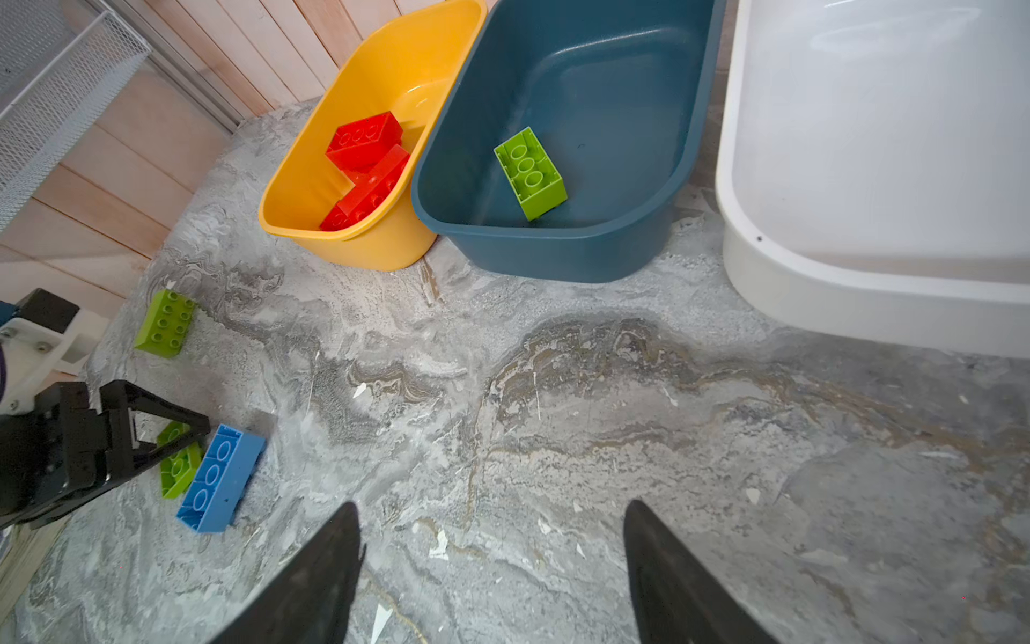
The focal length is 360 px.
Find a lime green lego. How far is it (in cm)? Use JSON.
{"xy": [538, 184], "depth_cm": 25.1}
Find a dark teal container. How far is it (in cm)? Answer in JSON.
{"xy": [598, 72], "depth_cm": 31.0}
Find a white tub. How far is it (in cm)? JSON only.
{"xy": [874, 170], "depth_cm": 19.3}
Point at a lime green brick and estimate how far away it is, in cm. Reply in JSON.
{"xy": [180, 466], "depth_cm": 30.6}
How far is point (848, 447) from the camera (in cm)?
15.4
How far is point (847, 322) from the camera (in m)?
0.15
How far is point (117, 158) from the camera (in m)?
0.55
